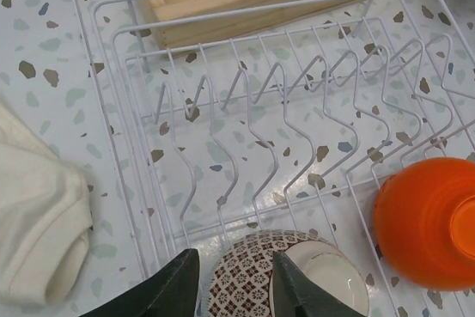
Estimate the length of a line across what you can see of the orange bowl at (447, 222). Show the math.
True span ≈ 10.5 cm
Opposite edges: (426, 159), (469, 288)
Span in pixels = √((469 − 426)² + (288 − 159)²) = 136 px
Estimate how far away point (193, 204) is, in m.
0.301
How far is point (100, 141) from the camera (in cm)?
30.3
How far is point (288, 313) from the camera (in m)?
0.091
